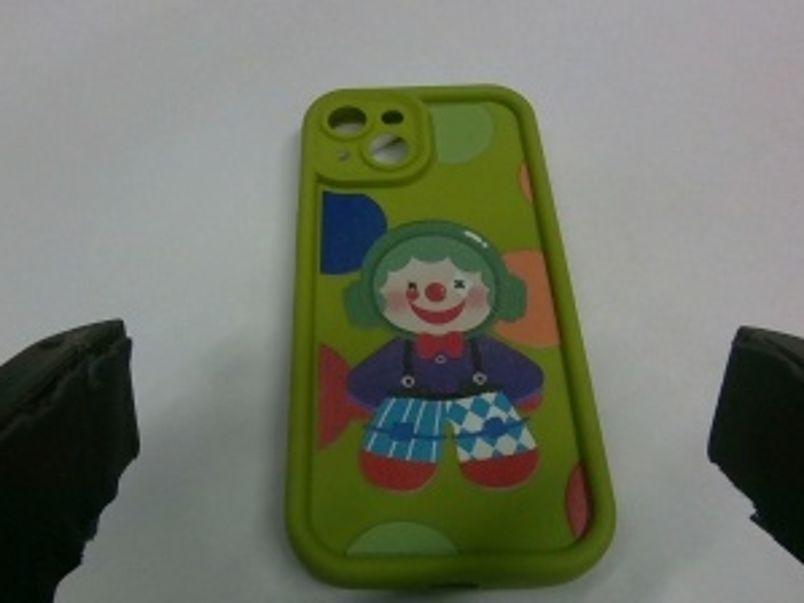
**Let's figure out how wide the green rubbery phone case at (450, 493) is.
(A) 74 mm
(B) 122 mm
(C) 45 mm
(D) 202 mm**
A

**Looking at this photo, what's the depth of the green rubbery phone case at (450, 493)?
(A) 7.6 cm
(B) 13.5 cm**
B

